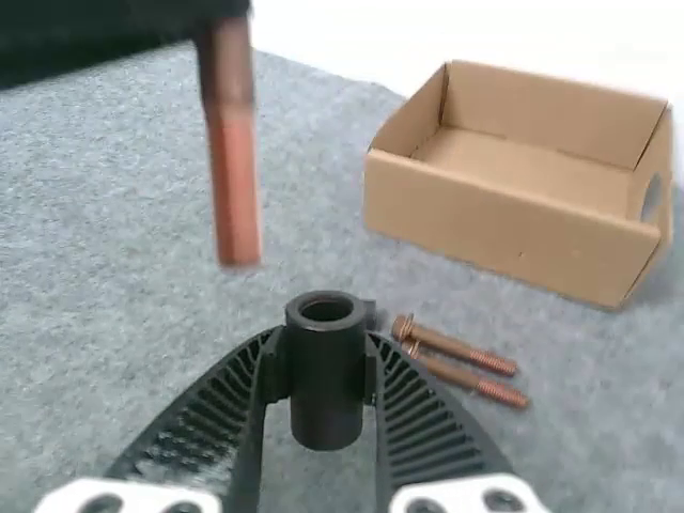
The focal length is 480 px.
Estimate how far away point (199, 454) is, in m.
0.08
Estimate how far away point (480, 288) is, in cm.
33.3
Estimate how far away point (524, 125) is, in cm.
45.2
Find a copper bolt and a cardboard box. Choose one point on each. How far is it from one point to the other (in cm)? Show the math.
Copper bolt: at (404, 328), depth ~ 28.7 cm
Cardboard box: at (514, 173), depth ~ 43.0 cm
Difference in the image plane ~ 16.3 cm
Depth difference = 43.0 - 28.7 = 14.3 cm
Distance = sqrt(difference in the image plane**2 + depth difference**2) = sqrt(16.3**2 + 14.3**2) = 21.7 cm
